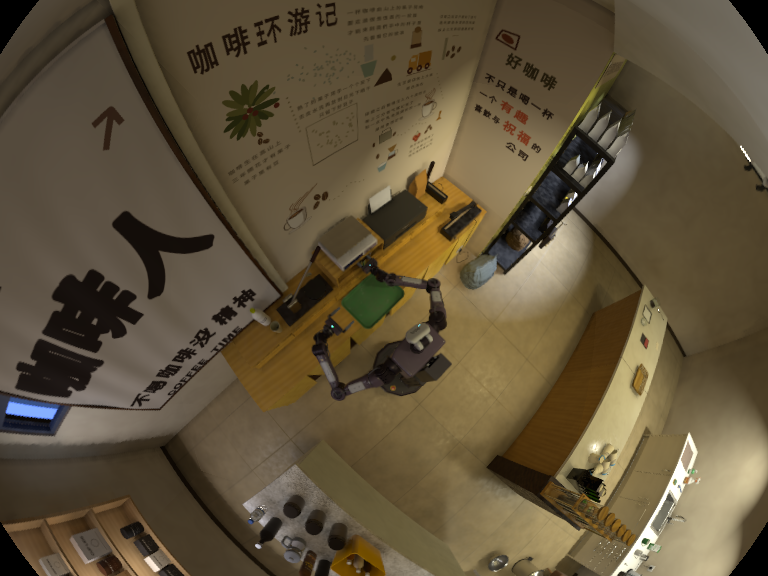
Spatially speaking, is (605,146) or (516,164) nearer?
(605,146)

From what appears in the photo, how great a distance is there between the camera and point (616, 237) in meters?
3.196

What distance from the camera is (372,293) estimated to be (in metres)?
2.108

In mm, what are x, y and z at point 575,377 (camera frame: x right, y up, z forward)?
(2077, -971, 2316)

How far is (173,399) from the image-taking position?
1693 mm

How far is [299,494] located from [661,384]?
17.519ft

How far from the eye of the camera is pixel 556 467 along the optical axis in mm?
1507

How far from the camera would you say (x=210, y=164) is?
32.12 inches

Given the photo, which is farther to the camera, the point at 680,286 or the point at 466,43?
the point at 680,286

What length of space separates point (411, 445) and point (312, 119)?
2.723 metres

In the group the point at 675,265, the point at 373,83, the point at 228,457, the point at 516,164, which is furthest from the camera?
the point at 675,265

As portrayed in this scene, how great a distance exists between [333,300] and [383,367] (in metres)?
0.750

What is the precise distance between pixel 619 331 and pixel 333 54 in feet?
10.894

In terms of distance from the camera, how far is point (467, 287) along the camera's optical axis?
294.9 cm

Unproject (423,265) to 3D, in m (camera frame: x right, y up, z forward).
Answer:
(0.328, 0.187, 2.227)

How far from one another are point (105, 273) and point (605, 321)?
4.216 meters

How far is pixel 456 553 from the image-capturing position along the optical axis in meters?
1.861

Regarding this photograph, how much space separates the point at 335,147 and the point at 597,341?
10.601 feet

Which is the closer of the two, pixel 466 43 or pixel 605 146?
pixel 466 43

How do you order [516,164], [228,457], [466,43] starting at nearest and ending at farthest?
[466,43]
[516,164]
[228,457]

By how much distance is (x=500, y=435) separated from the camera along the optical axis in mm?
2402

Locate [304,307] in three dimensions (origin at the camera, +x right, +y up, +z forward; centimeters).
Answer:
(-56.4, -13.8, 186.4)

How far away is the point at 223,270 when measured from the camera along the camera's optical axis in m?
1.233
